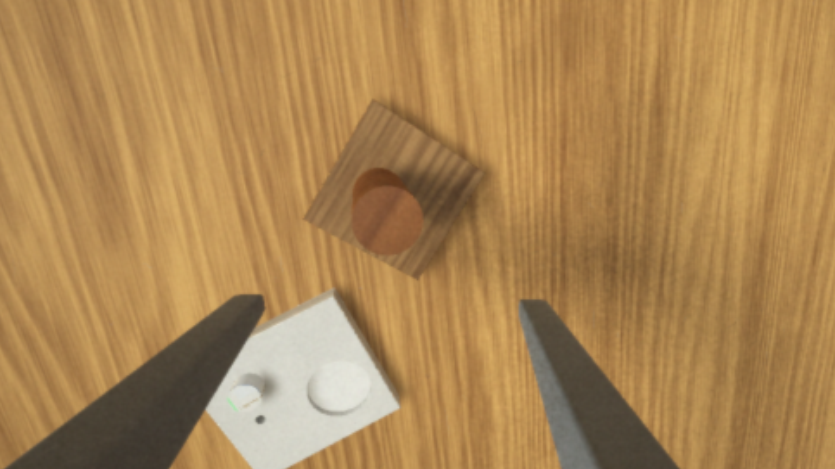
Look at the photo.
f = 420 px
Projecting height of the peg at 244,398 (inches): 0.4
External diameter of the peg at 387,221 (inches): 0.9
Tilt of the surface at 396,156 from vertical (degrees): 90
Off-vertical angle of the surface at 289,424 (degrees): 90
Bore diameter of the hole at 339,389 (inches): 1.3
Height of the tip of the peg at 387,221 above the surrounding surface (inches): 2.2
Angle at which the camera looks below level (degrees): 73
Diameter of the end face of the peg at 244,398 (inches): 0.6
